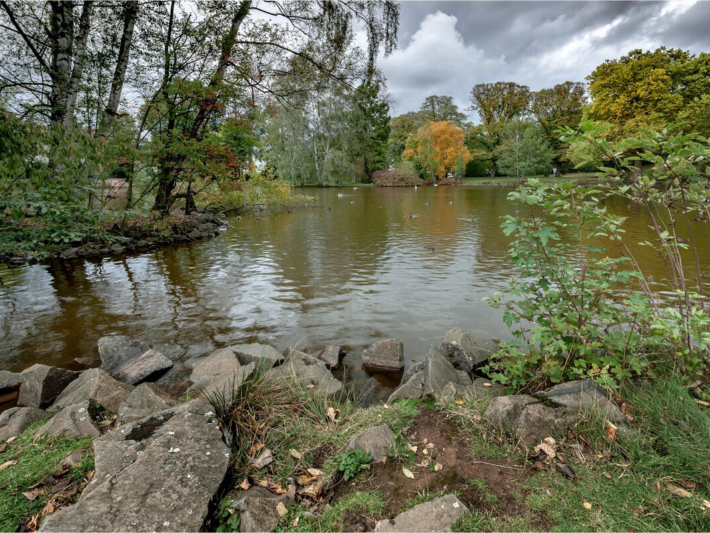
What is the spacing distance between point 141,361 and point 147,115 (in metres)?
10.1

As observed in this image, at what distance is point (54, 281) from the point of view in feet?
29.4

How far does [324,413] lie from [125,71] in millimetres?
11769

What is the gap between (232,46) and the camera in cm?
1164

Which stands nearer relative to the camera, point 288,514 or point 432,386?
point 288,514

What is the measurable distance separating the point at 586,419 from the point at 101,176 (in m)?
11.4

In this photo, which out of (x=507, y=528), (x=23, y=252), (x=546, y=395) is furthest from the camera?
(x=23, y=252)

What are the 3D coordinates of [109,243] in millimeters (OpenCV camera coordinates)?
(-8689, -814, 12099)

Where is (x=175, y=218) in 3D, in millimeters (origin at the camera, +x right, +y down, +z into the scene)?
(-7611, -2016, 14533)

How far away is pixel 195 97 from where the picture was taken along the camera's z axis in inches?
459

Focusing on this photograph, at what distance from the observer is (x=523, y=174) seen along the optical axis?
47680mm

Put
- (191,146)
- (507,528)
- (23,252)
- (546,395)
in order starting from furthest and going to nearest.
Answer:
(191,146) > (23,252) > (546,395) > (507,528)

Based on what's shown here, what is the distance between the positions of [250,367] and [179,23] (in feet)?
40.4

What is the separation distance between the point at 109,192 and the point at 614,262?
45.4 feet

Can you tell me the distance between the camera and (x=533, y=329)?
10.1 ft

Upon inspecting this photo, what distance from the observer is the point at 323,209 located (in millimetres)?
24541

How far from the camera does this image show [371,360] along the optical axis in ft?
17.2

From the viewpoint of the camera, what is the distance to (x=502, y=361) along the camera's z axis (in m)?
3.54

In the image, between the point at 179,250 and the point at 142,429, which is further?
the point at 179,250

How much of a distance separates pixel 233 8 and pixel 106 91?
503 centimetres

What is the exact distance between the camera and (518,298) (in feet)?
23.2

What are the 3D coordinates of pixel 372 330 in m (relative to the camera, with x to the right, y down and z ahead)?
(0.31, 1.16, 6.34)

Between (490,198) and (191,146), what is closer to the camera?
(191,146)
